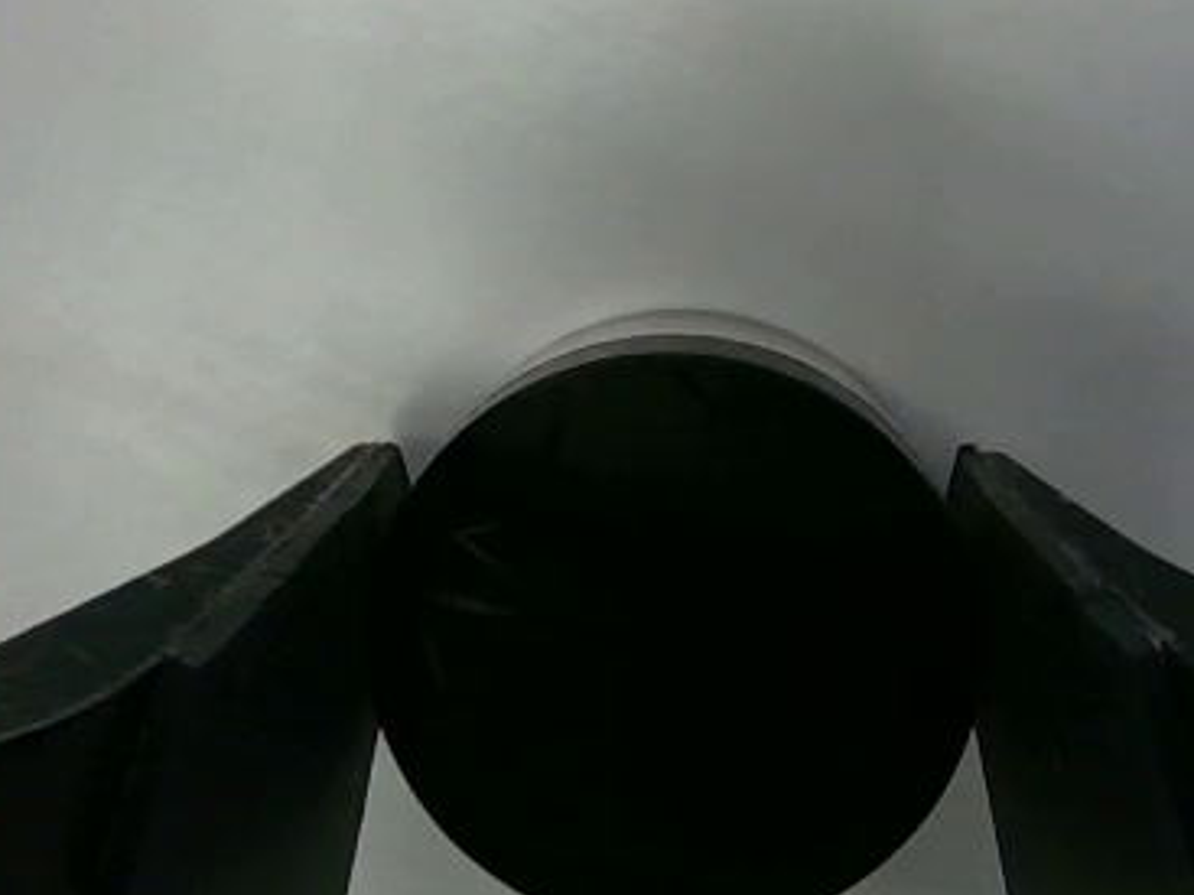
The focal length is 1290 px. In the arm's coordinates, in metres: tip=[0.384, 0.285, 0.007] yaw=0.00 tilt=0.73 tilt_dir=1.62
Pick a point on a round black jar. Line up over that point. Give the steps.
Round black jar: at (684, 646)
Where the gripper would land: (672, 476)
Offset right in the image ≈ 0.003 m
Offset up in the image ≈ -0.009 m
Image right, in the arm's axes = (cos(yaw), sin(yaw)) = (cos(0.00), sin(0.00)) = (1.000, 0.000)
Image up, in the arm's axes = (-sin(yaw), cos(yaw)) = (0.000, 1.000)
Move = offset right * image right + offset up * image up = 0.003 * (1.000, 0.000) + (-0.009) * (0.000, 1.000) = (0.003, -0.009) m
New position = tip + move = (0.384, 0.285) + (0.003, -0.009) = (0.387, 0.276) m
Distance to move = sqrt(0.003^2 + (-0.009)^2) = 0.009 m
Lined up before the move (within 0.02 m)? 0.009 < 0.02, so yes
